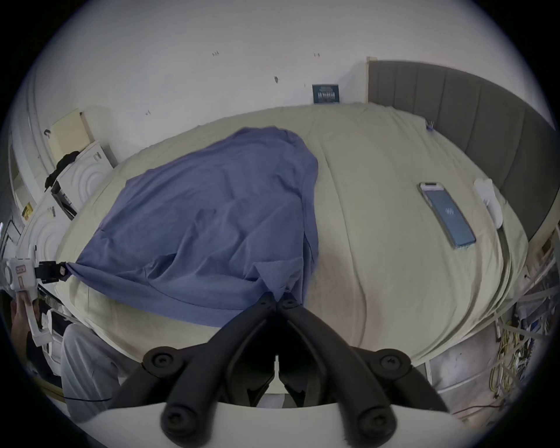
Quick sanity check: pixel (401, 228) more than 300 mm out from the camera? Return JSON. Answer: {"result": false}
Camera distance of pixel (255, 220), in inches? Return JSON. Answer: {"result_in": 8.4}
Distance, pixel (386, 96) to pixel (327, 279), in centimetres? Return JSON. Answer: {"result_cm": 96.4}
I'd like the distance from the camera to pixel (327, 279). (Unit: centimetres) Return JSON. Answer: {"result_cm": 16.6}
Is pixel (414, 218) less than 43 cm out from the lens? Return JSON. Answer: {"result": true}
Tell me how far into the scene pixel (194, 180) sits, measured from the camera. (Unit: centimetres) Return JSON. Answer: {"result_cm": 32.1}
